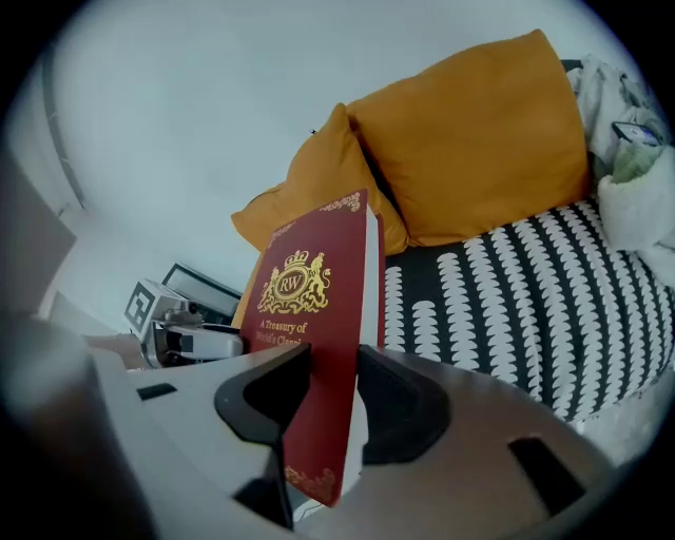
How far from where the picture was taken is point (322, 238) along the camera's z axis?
0.140 meters

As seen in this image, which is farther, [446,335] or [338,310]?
[446,335]

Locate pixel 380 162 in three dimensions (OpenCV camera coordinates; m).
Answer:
(0.086, -0.211, 0.280)

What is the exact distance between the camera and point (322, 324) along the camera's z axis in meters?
0.111

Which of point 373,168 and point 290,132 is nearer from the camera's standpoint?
point 373,168

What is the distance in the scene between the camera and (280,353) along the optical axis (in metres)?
0.080

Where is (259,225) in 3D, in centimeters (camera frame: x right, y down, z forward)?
(-23.3, -12.9, 44.4)

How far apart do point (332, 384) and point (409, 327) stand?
261mm

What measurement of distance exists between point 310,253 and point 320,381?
102mm

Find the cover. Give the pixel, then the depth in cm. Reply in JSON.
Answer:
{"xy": [307, 317], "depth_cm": 11.8}

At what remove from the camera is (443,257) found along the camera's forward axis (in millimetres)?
325

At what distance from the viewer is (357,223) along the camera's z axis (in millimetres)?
131

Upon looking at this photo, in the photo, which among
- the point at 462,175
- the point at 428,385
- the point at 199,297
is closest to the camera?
the point at 428,385

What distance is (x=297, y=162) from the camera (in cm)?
30.3

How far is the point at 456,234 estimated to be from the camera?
0.306 meters

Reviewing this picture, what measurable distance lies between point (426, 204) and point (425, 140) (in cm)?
12.2

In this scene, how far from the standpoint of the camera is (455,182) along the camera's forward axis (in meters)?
0.233
